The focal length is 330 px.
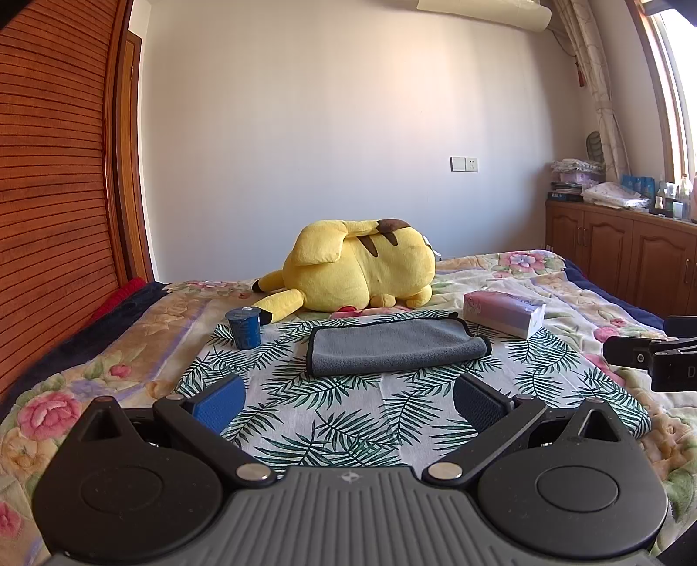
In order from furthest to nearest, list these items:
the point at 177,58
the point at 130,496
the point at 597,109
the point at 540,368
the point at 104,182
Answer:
the point at 177,58, the point at 597,109, the point at 104,182, the point at 540,368, the point at 130,496

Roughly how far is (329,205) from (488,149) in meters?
1.001

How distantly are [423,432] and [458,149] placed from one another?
1.731 metres

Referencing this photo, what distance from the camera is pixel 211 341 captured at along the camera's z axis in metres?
0.588

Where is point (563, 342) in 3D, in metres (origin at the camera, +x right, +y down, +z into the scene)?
(0.394, 0.075, 0.509)

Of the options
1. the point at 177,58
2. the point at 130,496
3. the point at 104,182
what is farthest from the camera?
the point at 177,58

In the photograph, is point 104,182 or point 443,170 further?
point 443,170

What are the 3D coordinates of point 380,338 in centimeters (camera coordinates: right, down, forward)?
(5.1, 6.4, 57.0)

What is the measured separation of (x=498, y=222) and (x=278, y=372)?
1.729 metres

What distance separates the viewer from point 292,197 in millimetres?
1701

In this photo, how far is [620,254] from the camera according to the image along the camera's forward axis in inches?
45.07

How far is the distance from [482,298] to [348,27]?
5.808 ft

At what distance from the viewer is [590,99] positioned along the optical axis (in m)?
1.364

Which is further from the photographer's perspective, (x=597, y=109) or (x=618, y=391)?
(x=597, y=109)

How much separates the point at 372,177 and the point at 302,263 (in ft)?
3.770

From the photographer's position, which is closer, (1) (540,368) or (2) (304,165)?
(1) (540,368)

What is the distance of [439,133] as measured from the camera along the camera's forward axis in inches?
63.40

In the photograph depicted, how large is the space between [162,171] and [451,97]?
1752mm

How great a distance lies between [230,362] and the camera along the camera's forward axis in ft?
1.740

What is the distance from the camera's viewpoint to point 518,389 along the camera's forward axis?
0.398m

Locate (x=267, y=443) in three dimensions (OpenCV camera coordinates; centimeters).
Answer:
(-9.5, 16.0, 33.4)

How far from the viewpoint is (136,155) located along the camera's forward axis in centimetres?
146.8

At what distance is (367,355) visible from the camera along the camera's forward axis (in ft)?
1.659
